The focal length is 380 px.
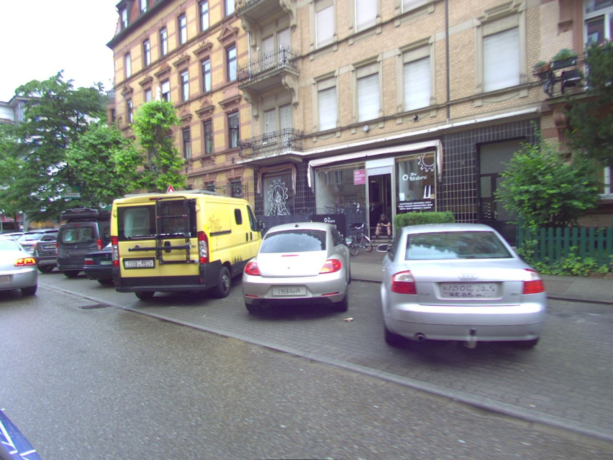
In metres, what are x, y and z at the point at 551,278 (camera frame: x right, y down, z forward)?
(2.42, 0.47, 3.83)

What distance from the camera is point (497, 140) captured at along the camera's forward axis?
12397 millimetres

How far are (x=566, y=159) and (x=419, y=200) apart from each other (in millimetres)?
6536

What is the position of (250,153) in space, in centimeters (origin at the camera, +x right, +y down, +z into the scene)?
(-297, -395, 2011)

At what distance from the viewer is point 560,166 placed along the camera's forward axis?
30.1 ft

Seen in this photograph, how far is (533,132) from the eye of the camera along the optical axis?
11790 mm

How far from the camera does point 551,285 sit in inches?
147

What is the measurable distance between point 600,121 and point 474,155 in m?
4.61

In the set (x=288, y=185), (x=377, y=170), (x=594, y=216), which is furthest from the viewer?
(x=288, y=185)

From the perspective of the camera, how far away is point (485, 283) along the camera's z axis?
3736mm

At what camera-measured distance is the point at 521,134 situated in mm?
11941

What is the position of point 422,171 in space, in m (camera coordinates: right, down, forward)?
(5.01, -2.47, 16.58)

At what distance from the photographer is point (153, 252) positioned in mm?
7306

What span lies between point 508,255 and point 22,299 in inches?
397

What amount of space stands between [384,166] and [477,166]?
3467mm

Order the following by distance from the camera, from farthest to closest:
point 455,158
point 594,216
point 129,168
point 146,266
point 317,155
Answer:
point 129,168 > point 317,155 > point 455,158 > point 594,216 > point 146,266

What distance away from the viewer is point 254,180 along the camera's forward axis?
1992 cm

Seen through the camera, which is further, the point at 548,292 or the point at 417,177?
the point at 417,177

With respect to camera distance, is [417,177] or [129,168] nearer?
[417,177]

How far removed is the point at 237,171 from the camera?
69.1 ft

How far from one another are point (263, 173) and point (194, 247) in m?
12.5

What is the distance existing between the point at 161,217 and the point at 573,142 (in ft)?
33.5

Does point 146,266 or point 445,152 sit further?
point 445,152
